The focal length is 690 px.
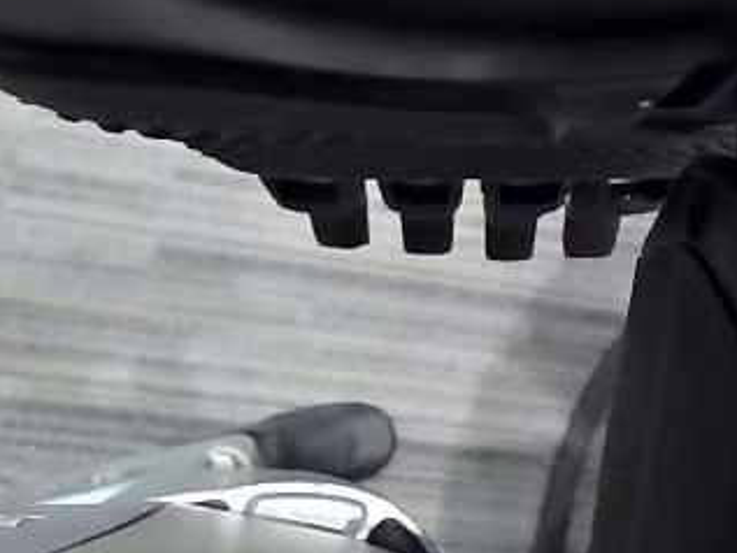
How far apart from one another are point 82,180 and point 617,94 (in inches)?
23.93

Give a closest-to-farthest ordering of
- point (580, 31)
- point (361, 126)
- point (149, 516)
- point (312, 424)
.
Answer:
point (580, 31), point (361, 126), point (149, 516), point (312, 424)

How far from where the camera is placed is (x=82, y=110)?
70 millimetres

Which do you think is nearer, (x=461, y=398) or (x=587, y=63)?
(x=587, y=63)

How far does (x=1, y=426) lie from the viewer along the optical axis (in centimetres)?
57.5

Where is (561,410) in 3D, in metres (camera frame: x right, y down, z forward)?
(0.169, 0.118, 0.585)

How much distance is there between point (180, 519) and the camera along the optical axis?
0.372ft

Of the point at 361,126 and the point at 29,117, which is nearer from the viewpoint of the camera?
the point at 361,126

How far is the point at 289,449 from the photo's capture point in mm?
547

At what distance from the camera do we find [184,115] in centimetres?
7.1

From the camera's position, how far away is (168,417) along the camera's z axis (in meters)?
0.58

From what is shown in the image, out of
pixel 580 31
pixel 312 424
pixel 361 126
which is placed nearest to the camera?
pixel 580 31

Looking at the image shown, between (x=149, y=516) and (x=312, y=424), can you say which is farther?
(x=312, y=424)

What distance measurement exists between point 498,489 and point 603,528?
0.53 metres

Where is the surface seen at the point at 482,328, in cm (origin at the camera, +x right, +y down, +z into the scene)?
(9.9, 4.6, 59.3)

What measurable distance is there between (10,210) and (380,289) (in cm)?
29.8

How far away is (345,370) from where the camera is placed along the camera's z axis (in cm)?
58.5

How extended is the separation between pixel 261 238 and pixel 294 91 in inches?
21.44

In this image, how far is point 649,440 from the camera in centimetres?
6.1

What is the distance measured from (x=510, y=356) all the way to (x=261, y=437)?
21.6 cm

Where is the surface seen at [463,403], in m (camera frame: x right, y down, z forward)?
(0.082, 0.109, 0.583)

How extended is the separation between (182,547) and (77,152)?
56.9 cm

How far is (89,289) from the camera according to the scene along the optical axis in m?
0.59
